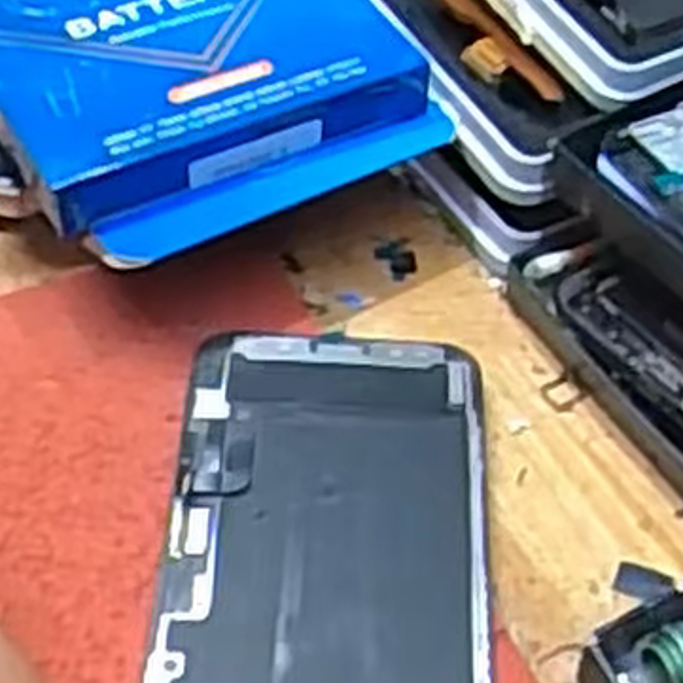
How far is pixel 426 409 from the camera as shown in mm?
330

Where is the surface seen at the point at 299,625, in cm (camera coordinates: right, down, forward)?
(-0.8, 5.8, 29.4)

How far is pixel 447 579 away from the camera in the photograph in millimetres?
299

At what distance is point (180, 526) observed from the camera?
1.009ft

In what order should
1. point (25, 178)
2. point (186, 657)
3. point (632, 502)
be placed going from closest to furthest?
point (186, 657) < point (632, 502) < point (25, 178)

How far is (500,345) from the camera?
35.2 cm

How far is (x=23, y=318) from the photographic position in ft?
1.14

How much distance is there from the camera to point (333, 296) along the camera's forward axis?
361 mm

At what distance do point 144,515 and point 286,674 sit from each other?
50mm

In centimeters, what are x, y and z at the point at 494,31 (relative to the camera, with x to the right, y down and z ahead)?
(4.0, -8.2, 36.6)

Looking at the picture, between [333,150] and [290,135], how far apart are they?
0.039 feet

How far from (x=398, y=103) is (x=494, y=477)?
9.8 centimetres

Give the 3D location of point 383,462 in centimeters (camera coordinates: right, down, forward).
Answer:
(0.9, 2.7, 31.9)

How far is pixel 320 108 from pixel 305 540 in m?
0.10

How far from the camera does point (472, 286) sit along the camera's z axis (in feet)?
1.20

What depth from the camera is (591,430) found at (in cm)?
33.4

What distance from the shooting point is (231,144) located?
0.33 m

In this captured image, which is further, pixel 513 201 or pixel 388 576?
pixel 513 201

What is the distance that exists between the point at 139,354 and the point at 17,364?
28 millimetres

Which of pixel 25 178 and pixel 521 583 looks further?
pixel 25 178

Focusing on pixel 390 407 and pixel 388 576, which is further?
pixel 390 407

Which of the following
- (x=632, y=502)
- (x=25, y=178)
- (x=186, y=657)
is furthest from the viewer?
(x=25, y=178)

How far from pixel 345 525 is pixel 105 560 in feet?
0.17
